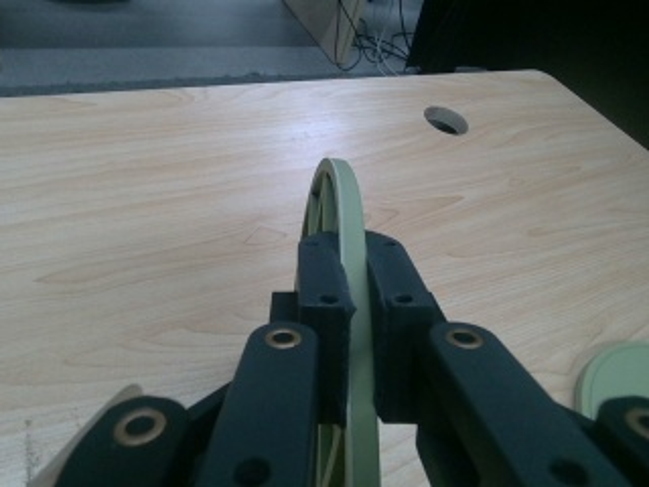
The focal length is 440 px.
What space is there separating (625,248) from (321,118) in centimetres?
29.6

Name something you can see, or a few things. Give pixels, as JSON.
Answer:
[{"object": "plate", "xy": [341, 207]}]

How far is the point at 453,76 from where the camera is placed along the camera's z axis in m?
0.541

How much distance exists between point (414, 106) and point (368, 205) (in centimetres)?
17.8

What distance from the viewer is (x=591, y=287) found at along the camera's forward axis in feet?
1.174

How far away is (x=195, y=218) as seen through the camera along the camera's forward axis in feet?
0.977

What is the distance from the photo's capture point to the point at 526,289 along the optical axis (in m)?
0.336

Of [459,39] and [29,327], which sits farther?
[459,39]

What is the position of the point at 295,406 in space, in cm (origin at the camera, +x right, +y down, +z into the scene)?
(-0.4, 2.1, 5.7)

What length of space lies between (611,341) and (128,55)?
4.970ft

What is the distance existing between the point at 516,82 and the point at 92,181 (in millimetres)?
524

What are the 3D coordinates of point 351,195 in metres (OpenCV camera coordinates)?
(0.007, -0.013, 0.116)

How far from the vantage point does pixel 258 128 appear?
0.379 m

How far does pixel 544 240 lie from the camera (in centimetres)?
38.0

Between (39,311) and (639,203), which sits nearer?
(39,311)

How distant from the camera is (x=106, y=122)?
33.5cm

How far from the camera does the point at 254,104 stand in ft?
1.314

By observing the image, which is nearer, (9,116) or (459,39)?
(9,116)
